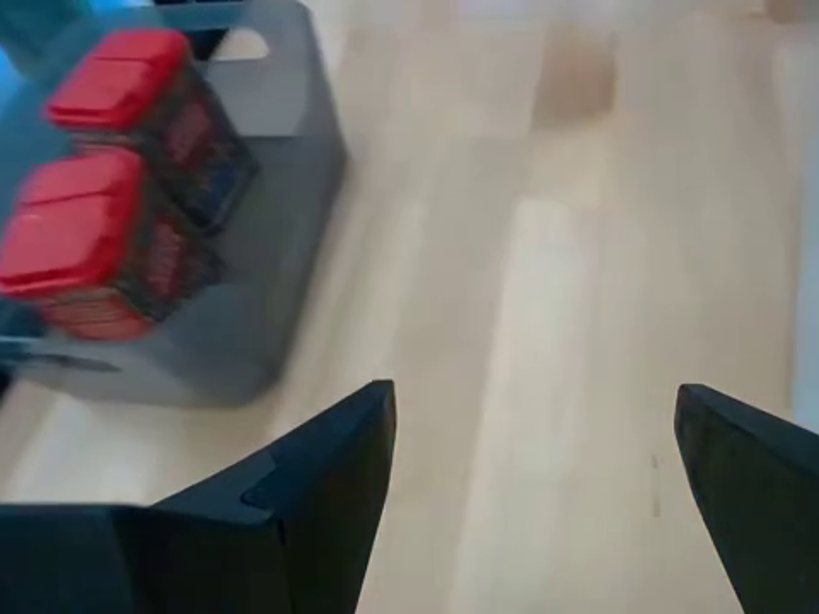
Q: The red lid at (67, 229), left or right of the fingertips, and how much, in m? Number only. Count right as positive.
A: -0.164
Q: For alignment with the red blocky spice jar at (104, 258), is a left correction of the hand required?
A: yes
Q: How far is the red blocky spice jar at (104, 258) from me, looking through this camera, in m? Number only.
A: 0.205
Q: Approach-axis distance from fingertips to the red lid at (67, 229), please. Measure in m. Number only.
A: 0.109
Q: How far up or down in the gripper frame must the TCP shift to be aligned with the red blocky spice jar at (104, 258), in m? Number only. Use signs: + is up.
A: 0.005
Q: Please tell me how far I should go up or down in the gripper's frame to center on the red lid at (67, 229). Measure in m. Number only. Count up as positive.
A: 0.014
